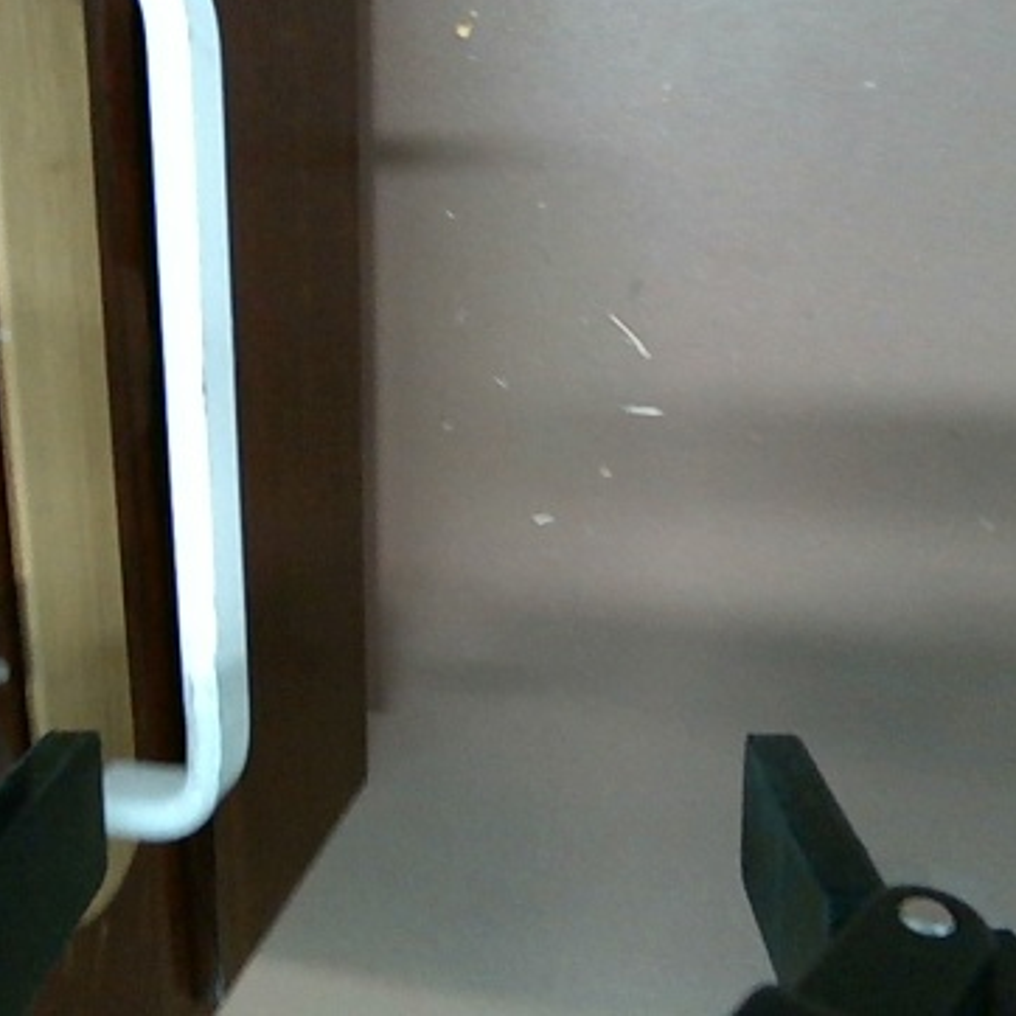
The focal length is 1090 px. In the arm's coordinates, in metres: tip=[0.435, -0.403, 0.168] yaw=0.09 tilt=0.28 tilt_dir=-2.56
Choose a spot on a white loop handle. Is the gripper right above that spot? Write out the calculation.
White loop handle: at (197, 343)
Going straight down, the gripper lands at: (601, 432)
Error right in the image ≈ -0.045 m
Error up in the image ≈ 0.058 m
Image right, in the arm's axes = (cos(yaw), sin(yaw)) = (cos(0.09), sin(0.09)) = (0.996, 0.090)
Image up, in the arm's axes = (-sin(yaw), cos(yaw)) = (-0.090, 0.996)
Move = error right · image right + error up · image up = -0.045 · (0.996, 0.090) + 0.058 · (-0.090, 0.996) = (-0.050, 0.054) m
Goal = tip + move = (0.435, -0.403) + (-0.050, 0.054) = (0.385, -0.349) m
Distance to move = √((-0.050)² + 0.054²) = 0.074 m
Lined up (within 0.02 m)? 0.074 ≥ 0.02, so no
